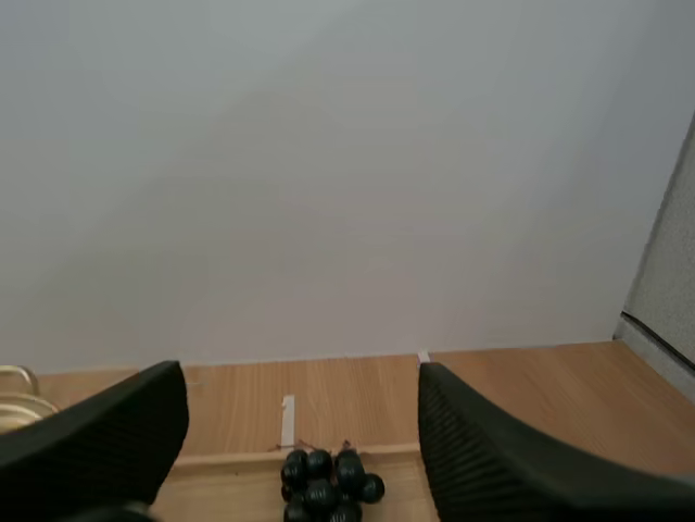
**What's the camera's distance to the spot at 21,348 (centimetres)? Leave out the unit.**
46.2

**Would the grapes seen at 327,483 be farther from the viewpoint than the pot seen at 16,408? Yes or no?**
No

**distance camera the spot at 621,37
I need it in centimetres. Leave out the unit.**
38.0

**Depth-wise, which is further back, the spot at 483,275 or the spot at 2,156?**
spot at 483,275

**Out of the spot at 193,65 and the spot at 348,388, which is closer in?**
spot at 193,65

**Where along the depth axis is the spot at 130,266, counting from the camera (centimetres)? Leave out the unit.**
43.1

